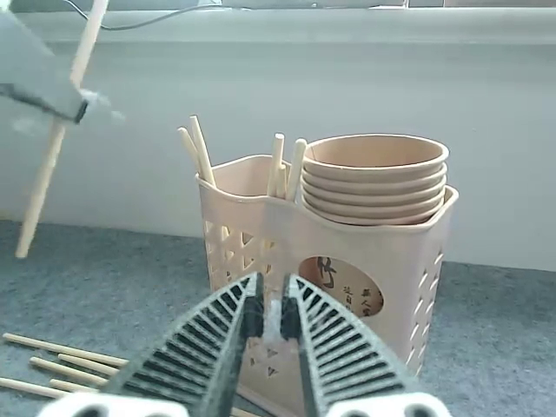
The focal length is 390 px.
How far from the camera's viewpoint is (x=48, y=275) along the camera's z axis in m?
0.438

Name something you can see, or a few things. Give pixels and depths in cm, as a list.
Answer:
- basket [329, 253]: 19.8 cm
- pale wall [347, 78]: 42.3 cm

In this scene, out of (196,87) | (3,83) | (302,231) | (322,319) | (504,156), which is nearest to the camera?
(322,319)

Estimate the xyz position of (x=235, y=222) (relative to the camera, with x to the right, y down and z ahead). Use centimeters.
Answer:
(-3.1, 0.8, 23.1)

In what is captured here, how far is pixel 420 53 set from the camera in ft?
1.308

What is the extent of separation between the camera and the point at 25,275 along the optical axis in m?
0.438

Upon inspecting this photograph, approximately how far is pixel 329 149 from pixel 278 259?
7.2 cm

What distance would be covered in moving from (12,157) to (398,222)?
0.586 meters

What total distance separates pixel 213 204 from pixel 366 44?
0.268 metres

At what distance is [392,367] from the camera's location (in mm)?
88

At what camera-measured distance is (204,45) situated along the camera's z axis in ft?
1.455

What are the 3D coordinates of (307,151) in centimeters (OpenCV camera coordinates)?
(1.1, -3.2, 21.8)

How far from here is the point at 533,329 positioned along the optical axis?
354 millimetres

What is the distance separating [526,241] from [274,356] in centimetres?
34.2

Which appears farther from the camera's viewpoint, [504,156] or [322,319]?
[504,156]

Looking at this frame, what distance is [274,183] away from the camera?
0.206 m

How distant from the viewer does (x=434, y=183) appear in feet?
0.581

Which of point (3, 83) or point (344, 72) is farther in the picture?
point (344, 72)
